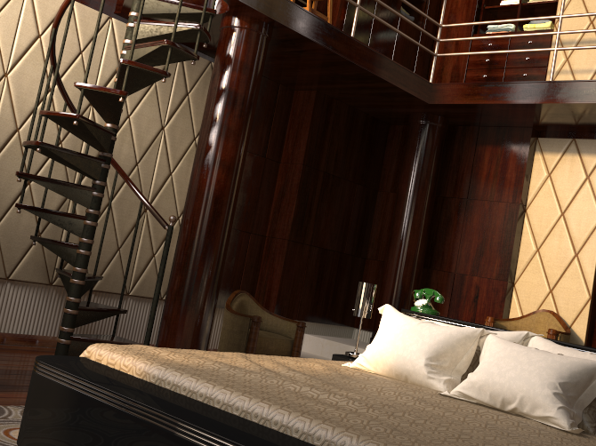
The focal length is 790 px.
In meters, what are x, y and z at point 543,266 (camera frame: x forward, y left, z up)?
(6.02, -1.86, -0.32)

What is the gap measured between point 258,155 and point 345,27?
48.1 inches

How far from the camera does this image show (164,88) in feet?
17.8

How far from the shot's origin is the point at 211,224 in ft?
15.2

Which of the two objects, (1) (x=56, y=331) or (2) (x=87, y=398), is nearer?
(2) (x=87, y=398)

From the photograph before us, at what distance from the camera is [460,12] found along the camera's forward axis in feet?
22.8

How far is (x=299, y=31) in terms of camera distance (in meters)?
4.86

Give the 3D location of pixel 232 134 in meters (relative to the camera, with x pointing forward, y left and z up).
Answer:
(4.68, 0.39, 0.53)

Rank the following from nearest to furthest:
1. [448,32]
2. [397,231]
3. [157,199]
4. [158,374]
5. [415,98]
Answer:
[158,374] < [157,199] < [415,98] < [397,231] < [448,32]

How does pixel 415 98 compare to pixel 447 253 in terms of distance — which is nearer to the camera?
pixel 415 98

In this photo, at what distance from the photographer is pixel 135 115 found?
5268 mm

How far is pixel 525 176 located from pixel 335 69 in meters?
1.76

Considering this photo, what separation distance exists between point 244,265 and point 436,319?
247 centimetres

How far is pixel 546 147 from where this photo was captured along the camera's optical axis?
615 cm

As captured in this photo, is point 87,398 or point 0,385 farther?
point 0,385

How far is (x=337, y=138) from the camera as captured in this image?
651cm

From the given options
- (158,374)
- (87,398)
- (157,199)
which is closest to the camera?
(87,398)

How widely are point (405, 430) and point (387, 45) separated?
16.1 feet

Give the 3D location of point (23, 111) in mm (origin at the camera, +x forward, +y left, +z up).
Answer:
(4658, 1641, 667)

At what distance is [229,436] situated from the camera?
1.90 metres

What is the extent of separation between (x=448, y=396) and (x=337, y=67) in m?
3.00

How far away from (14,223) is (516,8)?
4531 mm

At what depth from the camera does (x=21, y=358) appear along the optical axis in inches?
171
